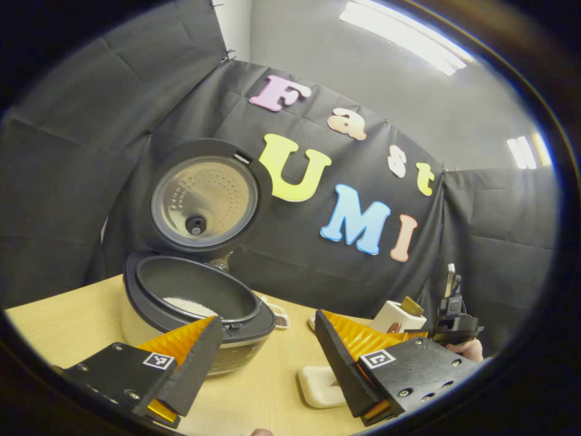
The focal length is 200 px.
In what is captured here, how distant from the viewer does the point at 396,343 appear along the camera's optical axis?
0.08 m

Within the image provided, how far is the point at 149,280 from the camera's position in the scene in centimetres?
24.9

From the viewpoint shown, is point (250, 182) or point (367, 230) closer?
point (250, 182)

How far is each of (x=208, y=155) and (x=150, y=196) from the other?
0.432 ft

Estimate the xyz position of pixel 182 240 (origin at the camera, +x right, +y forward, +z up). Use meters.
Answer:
(-0.222, 0.351, -0.052)

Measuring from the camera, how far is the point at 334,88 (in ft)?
4.17

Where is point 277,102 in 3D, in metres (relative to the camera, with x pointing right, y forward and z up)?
(-0.054, 0.958, 0.786)

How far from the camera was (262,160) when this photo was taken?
880 millimetres

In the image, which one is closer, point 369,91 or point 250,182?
point 250,182

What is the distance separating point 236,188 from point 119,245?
2.373 feet

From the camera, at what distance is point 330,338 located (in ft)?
0.32

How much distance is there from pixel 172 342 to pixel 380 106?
207.2 cm

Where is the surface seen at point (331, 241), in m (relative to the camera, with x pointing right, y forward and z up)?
(0.210, 0.963, -0.137)

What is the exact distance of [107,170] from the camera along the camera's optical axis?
45.9 cm

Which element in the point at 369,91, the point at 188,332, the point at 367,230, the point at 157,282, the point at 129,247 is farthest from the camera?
the point at 369,91

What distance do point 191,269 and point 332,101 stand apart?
1.36 meters

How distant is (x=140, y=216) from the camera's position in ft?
0.88

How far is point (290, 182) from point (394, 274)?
93.6cm

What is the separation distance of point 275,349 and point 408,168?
141.9 cm

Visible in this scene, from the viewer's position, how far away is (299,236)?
3.007 ft

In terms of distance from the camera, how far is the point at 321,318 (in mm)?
125

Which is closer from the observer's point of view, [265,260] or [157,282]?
[157,282]

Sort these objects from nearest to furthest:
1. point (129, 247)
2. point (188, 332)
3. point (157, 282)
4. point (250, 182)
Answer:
point (188, 332)
point (157, 282)
point (250, 182)
point (129, 247)
